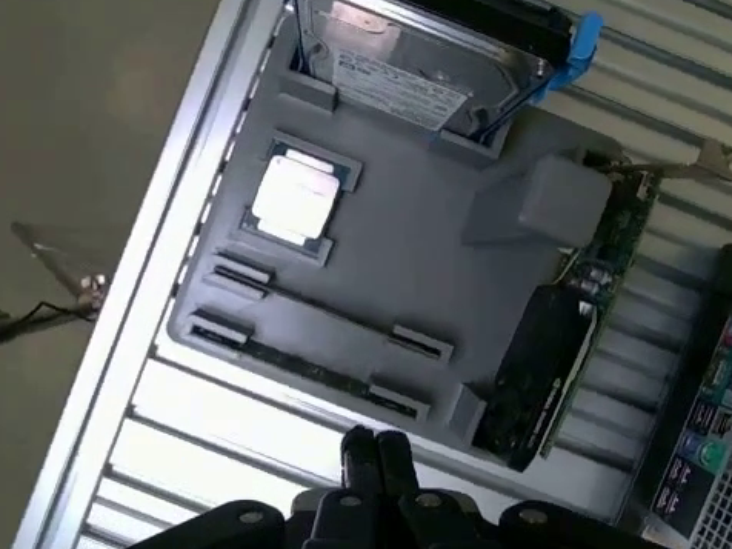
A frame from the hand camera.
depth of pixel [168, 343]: 0.360 meters.
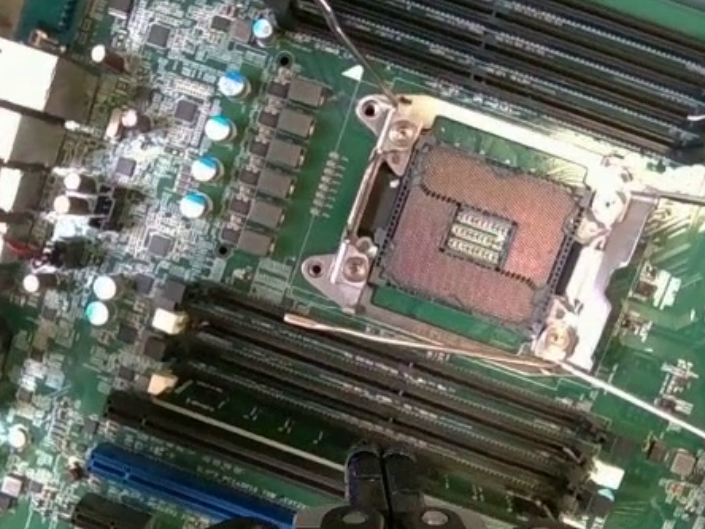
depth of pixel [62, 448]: 0.220 meters.
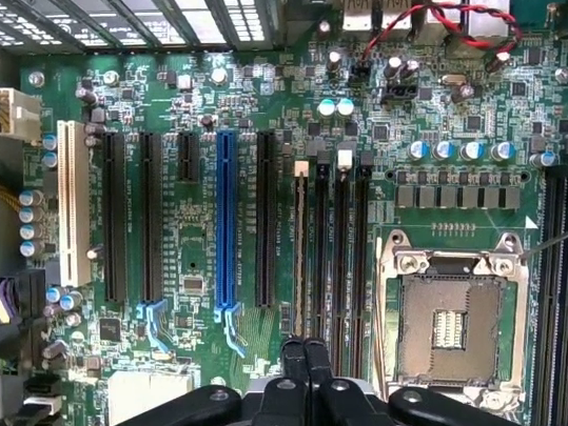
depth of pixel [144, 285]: 0.214 meters.
